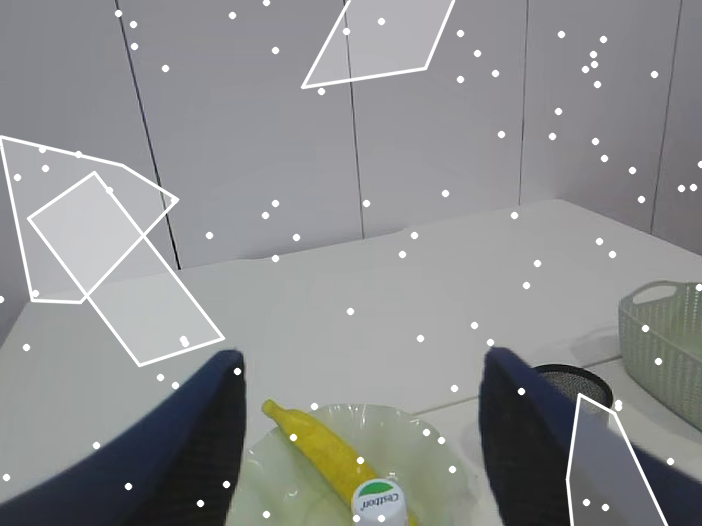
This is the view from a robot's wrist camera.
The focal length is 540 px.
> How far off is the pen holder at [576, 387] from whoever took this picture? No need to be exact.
Depth: 527 mm.
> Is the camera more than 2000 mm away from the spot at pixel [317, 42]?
nope
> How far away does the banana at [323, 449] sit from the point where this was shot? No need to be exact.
Its depth is about 540 mm.
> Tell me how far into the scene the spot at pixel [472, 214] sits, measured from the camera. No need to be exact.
Around 1246 mm.
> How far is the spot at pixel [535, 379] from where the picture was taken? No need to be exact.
About 102 mm.
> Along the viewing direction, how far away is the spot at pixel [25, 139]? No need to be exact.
Roughly 939 mm.
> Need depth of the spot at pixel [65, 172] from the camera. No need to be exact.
The depth is 976 mm.
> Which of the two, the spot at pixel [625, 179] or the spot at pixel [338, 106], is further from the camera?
The more distant is the spot at pixel [625, 179].
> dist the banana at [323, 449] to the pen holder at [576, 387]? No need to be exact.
That's roughly 255 mm.
